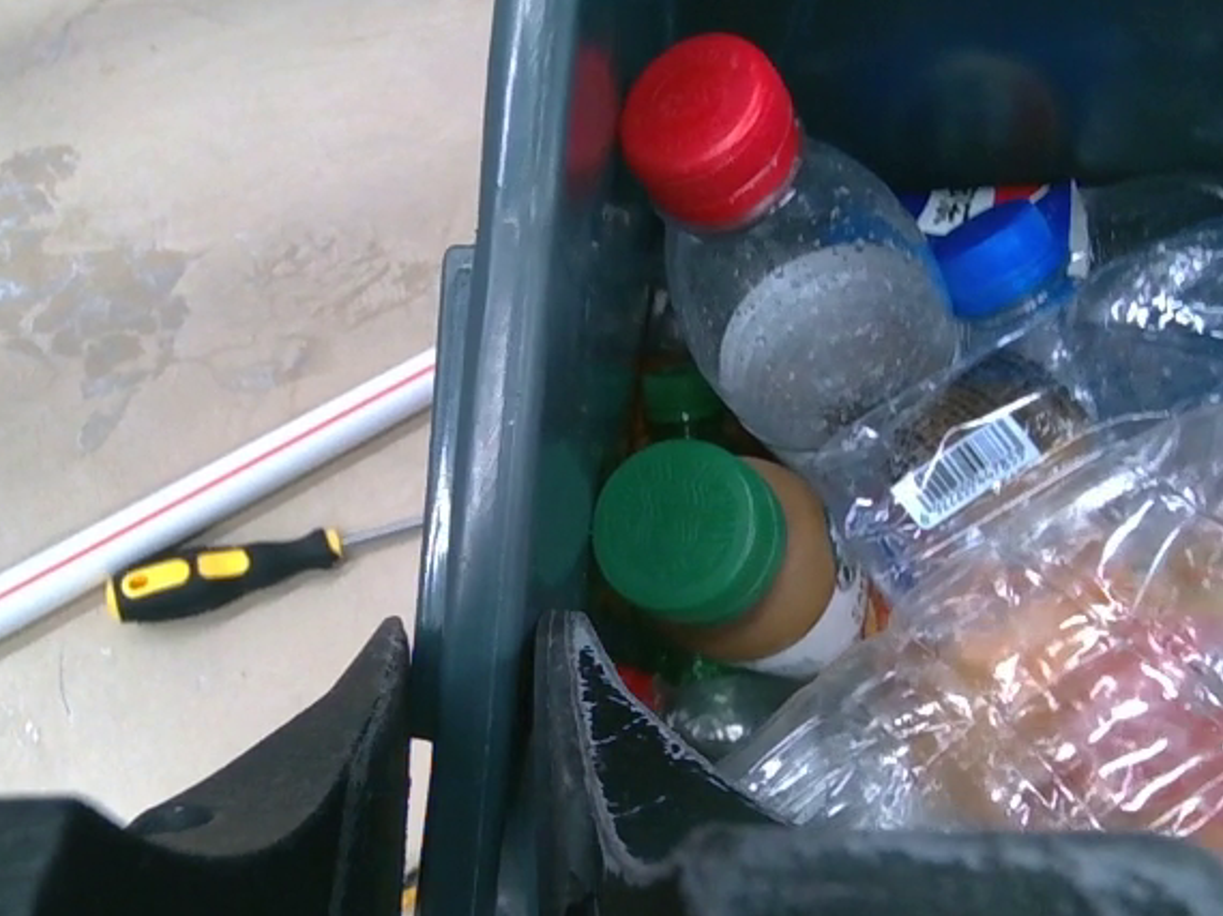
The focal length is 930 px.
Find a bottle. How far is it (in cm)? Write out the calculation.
Position in the image: (801, 267)
Opposite edges: (671, 294), (867, 171)
Size in pixels = √((867 − 671)² + (294 − 171)²) = 231 px
Real size ≈ 5.1 cm
Distance from the camera = focal length × real size ÷ size in pixels = 930 × 5.1 ÷ 231 = 20.5 cm
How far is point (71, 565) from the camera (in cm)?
40.7
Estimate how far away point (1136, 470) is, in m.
0.22
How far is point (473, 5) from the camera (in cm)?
56.7
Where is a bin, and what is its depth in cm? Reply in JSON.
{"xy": [1022, 67], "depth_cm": 22.0}
